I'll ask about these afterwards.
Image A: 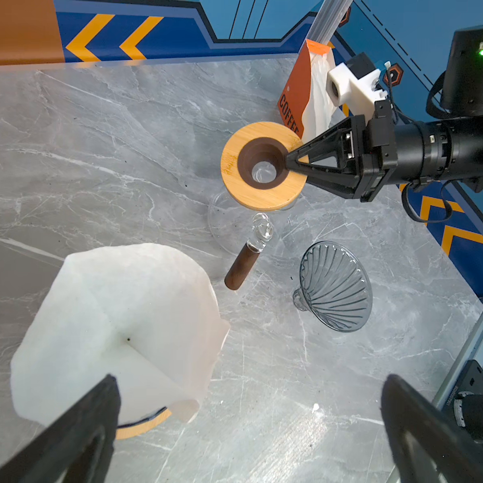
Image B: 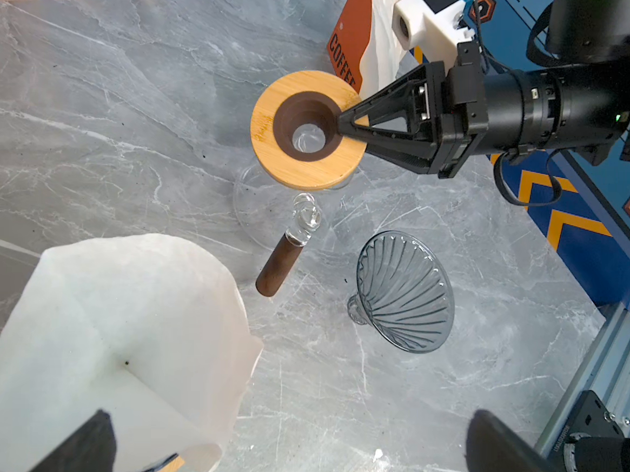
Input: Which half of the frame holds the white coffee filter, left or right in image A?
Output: left
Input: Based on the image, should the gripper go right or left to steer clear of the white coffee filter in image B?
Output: right
